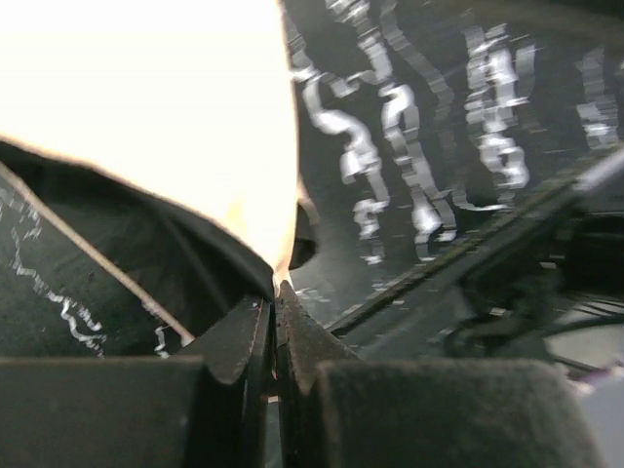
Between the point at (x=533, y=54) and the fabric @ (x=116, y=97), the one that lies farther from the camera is the point at (x=533, y=54).
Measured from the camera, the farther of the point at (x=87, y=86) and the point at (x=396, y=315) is the point at (x=396, y=315).
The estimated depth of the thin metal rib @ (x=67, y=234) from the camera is 197 millimeters.
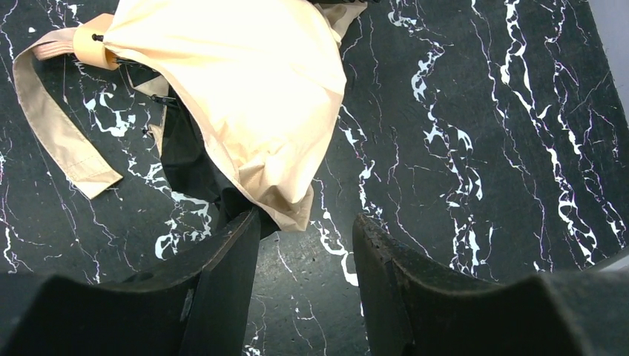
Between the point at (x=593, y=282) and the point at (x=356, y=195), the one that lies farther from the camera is the point at (x=356, y=195).
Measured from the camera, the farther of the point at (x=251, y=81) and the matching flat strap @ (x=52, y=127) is the matching flat strap @ (x=52, y=127).
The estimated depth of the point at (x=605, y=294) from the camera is 32 millimeters.
